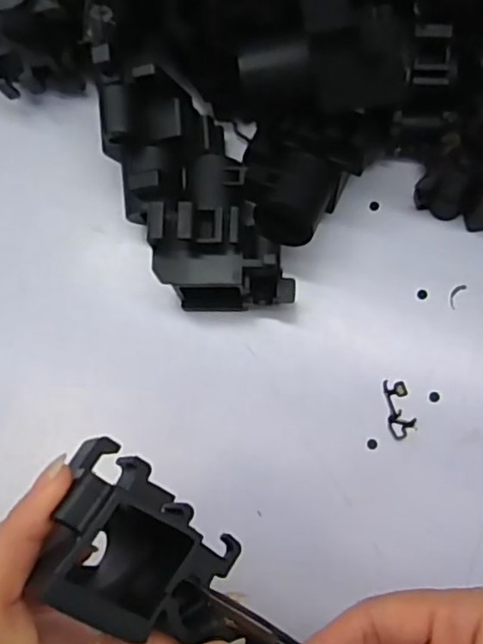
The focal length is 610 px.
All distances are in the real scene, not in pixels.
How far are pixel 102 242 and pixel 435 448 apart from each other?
205 mm

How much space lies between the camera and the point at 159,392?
0.323 meters

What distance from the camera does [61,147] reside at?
35.2 cm

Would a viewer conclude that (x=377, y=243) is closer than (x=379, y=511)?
No

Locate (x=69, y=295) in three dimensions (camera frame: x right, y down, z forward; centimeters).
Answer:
(-9.0, -1.3, 34.1)

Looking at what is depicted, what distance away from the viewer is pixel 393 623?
7.52 inches

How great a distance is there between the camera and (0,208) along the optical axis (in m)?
0.349

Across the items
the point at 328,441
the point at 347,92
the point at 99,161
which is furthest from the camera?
the point at 99,161

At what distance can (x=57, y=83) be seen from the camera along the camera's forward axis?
1.173 feet

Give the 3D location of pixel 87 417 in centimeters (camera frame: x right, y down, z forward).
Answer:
(-7.8, 5.0, 32.7)

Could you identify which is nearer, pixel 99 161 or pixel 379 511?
pixel 379 511

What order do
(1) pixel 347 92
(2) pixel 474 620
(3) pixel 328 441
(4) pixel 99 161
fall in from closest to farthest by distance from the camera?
(2) pixel 474 620, (1) pixel 347 92, (3) pixel 328 441, (4) pixel 99 161

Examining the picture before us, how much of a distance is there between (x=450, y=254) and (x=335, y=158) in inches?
3.31

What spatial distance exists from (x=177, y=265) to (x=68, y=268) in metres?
0.078

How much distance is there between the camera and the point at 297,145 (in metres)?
0.293

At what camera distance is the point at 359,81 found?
26.5cm

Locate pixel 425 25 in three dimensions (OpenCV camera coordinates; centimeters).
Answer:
(8.7, -13.7, 28.9)

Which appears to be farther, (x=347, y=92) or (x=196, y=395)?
(x=196, y=395)

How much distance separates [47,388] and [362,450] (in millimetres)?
167

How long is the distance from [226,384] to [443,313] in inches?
4.64

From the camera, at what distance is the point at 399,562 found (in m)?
0.280

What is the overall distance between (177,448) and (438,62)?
229mm

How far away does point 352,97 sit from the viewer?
268 mm
